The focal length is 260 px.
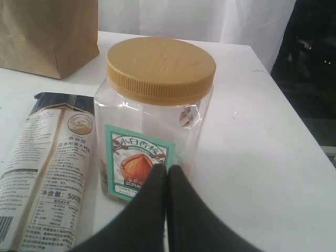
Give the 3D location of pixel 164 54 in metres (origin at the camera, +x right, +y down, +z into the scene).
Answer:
(-0.002, -0.048, 0.208)

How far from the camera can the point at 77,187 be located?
26.7 cm

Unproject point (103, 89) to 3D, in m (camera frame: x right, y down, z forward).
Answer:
(-0.050, -0.021, 0.204)

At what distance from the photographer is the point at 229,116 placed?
0.44 metres

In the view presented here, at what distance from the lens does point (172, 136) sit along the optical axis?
198 mm

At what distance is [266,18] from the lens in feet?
2.32

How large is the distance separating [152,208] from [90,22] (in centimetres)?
50.4

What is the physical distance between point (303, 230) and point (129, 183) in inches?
7.65

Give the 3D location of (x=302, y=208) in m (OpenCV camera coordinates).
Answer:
(0.156, 0.108, 0.302)

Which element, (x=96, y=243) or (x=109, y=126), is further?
(x=109, y=126)

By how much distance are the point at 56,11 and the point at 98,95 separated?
274 mm

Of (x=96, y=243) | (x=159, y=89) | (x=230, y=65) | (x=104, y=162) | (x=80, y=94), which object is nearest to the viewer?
(x=96, y=243)

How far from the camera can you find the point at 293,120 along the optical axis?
44.6 cm

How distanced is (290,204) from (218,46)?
1.632ft

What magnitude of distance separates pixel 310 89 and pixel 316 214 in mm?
2113

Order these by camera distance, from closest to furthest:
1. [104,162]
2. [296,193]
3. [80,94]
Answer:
[104,162] → [296,193] → [80,94]

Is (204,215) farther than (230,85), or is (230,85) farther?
(230,85)

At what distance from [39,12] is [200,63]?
31.2cm

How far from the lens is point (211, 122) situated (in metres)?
0.42

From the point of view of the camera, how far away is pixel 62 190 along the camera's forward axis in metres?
0.26

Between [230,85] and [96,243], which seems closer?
[96,243]

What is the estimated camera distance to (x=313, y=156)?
1.232 ft

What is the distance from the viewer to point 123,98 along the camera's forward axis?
0.19m
